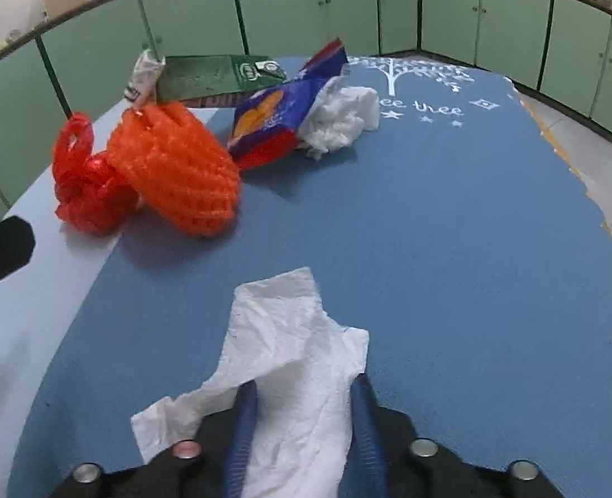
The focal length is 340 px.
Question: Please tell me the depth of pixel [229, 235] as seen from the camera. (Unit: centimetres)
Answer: Roughly 18.7 cm.

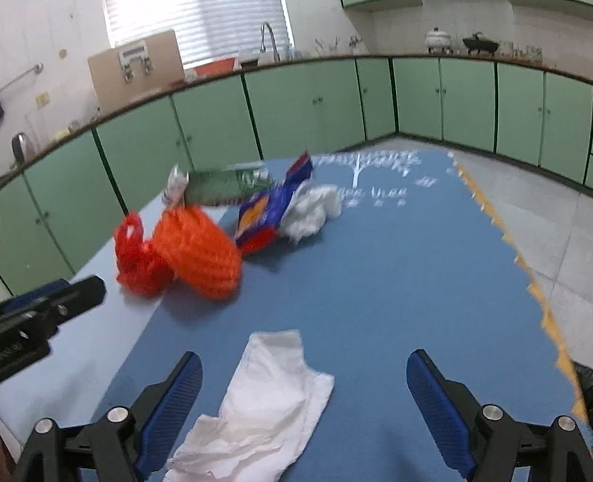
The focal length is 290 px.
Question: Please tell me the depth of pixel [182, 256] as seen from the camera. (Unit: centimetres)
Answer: Roughly 20.3 cm.

